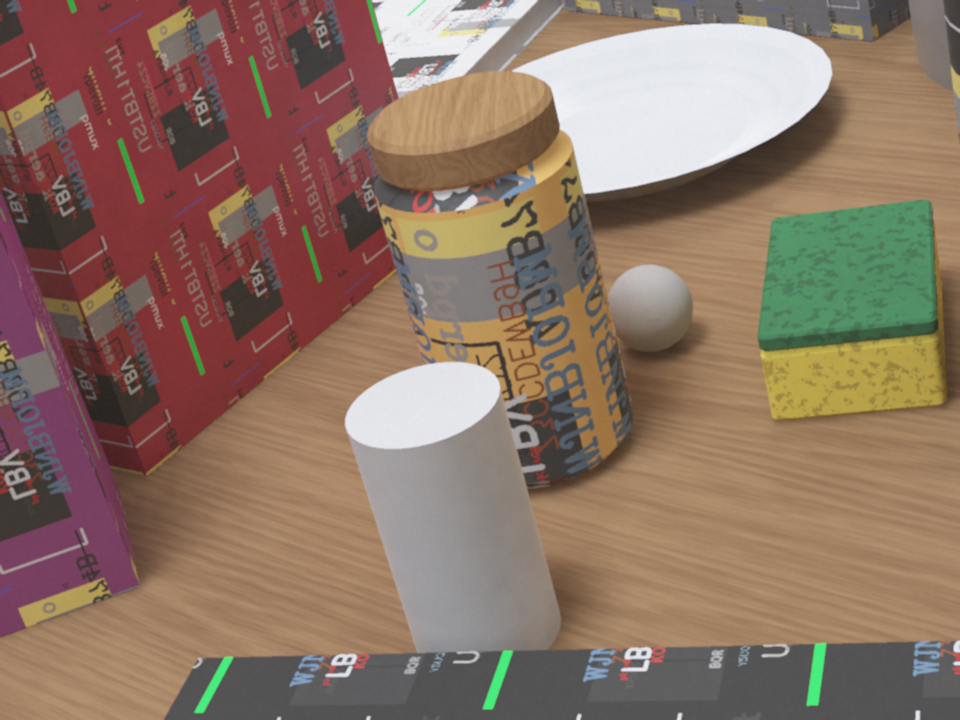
### How far is the sponge seen at <853, 312> from me, looking through this camera? Answer in centimetres. Reply in plain English.
Its depth is about 57.6 cm.

### Determine whether the jar seen at <504, 261> or the plate seen at <677, 101> is closer to the camera. Reply in plain English.
The jar is closer to the camera.

### Tell me the distance from the viewpoint to the cylinder seen at <454, 510>. Answer in centimetres. Reply in plain English.
Estimated at 48.4 cm.

### From this vantage point, how far off is the spot at <405, 349>? Answer in centimetres. Reply in plain English.
The spot at <405, 349> sits about 69.9 cm away.

